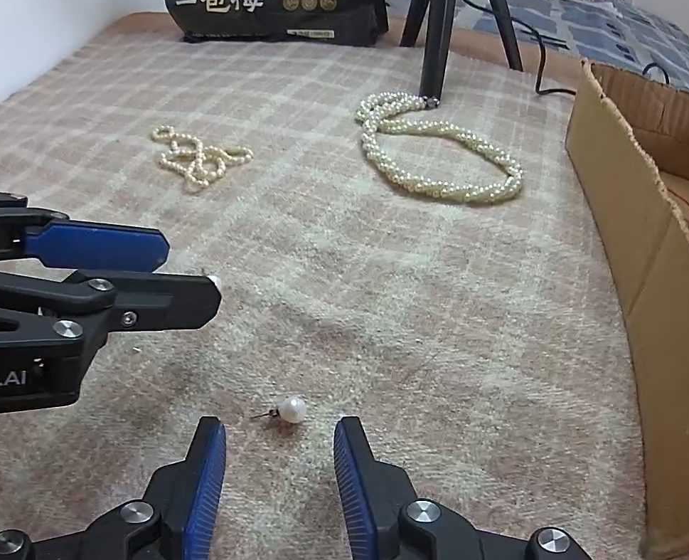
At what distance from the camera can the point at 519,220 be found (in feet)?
0.67

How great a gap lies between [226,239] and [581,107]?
0.693 feet

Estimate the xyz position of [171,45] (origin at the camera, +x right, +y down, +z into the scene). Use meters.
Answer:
(-0.186, -0.273, 0.421)

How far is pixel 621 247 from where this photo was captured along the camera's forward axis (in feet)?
0.56

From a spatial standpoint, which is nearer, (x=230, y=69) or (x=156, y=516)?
(x=156, y=516)

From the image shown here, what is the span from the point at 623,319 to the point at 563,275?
3.5cm

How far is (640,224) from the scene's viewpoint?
149 mm

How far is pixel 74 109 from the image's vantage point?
1.070 feet

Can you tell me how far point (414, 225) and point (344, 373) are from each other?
0.08 meters

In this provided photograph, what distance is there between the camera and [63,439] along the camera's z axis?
0.13 m

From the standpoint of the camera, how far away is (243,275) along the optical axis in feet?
0.60

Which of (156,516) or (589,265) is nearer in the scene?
(156,516)

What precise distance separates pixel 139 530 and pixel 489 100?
32.9cm

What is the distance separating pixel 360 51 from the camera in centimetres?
36.5

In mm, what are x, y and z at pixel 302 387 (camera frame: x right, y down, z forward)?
(-14, 37, 148)

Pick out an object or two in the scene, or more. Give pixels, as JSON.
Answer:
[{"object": "cardboard box", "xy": [666, 341]}]

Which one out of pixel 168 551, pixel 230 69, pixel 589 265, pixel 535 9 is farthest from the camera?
pixel 535 9

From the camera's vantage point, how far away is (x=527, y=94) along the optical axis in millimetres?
308
